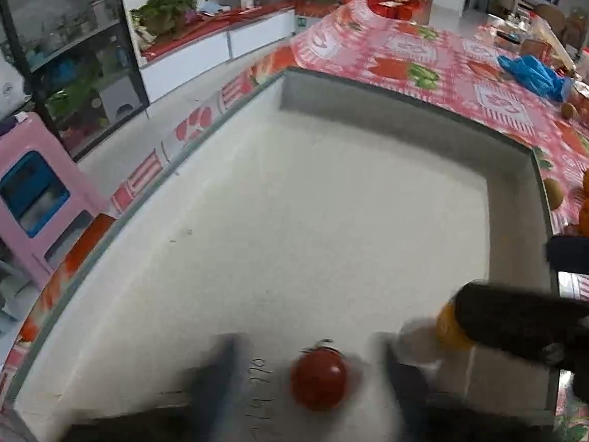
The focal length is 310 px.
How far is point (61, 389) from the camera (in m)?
0.11
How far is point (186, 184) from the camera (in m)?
0.17
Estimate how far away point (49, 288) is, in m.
0.11
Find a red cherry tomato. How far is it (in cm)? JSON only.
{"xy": [319, 378], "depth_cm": 10.5}
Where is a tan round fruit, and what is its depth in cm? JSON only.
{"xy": [553, 187], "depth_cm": 18.4}
